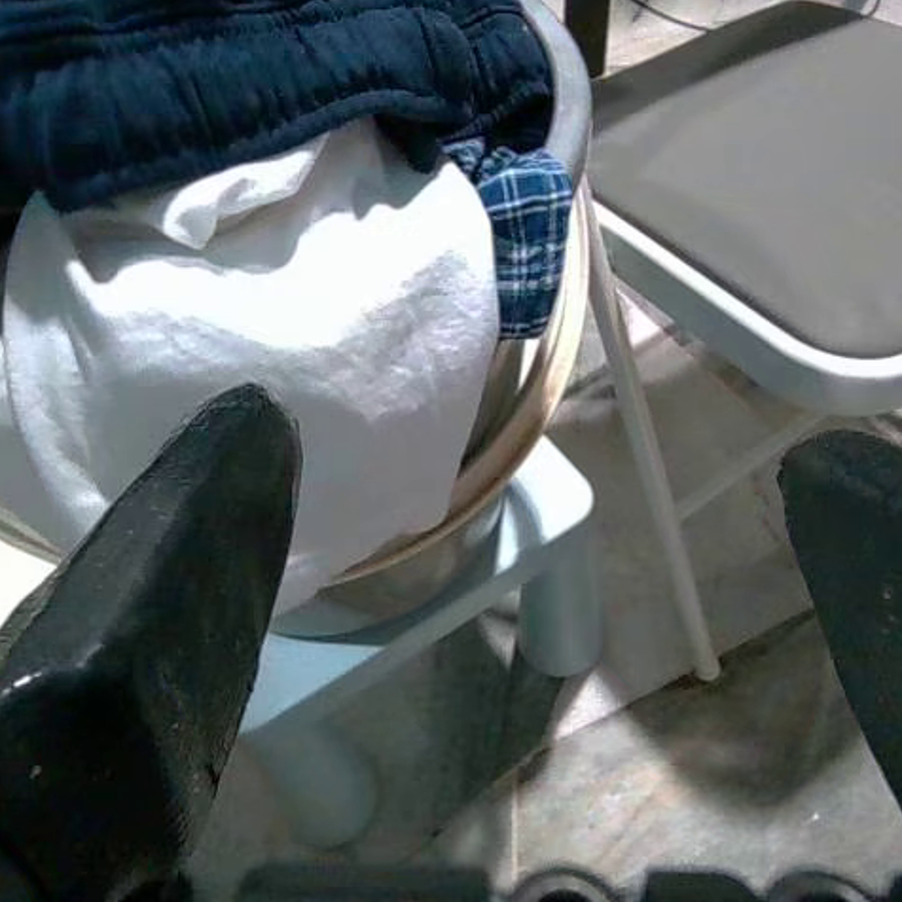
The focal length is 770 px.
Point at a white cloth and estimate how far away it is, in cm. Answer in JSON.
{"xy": [323, 271], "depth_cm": 23.9}
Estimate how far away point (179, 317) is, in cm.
22.1
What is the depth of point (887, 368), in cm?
44.1
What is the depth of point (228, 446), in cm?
8.1
